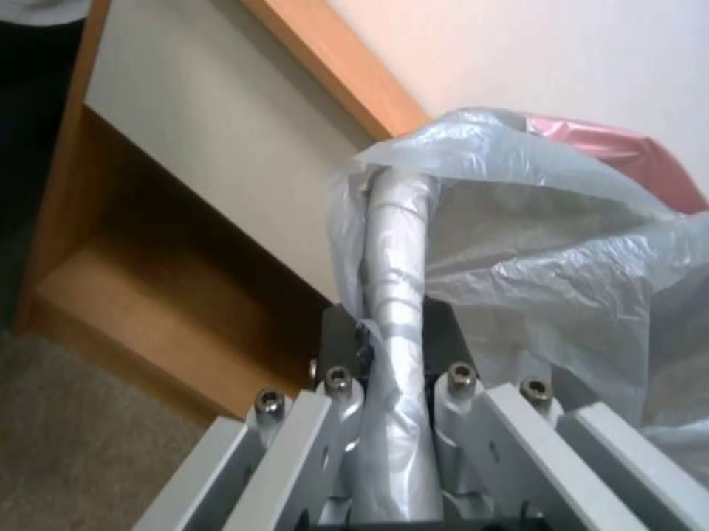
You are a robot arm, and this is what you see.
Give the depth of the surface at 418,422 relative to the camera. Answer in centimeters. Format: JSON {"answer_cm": 10.0}
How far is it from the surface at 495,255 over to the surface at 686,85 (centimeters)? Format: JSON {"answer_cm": 77.1}
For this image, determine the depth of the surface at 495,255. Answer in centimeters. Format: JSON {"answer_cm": 16.6}
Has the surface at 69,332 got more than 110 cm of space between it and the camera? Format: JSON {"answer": false}
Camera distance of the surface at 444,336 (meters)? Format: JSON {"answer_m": 0.119}
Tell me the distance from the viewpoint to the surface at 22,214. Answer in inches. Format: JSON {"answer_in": 20.7}
